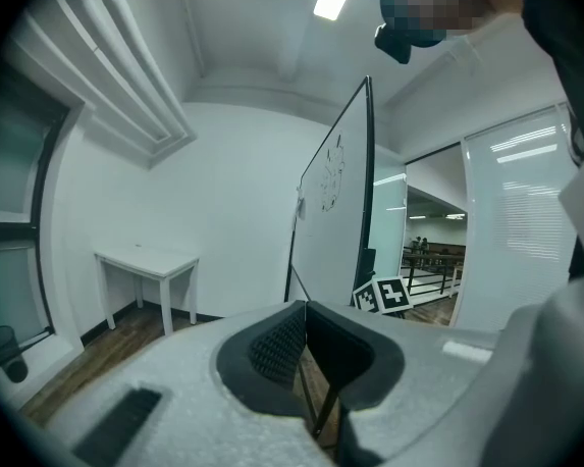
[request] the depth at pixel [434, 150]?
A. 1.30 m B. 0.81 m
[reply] A.
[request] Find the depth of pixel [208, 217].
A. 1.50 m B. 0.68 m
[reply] A.
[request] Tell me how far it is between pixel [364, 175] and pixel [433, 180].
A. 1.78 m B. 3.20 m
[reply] B.
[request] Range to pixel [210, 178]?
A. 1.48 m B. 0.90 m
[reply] A.
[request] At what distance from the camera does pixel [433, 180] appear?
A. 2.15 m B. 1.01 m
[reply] A.
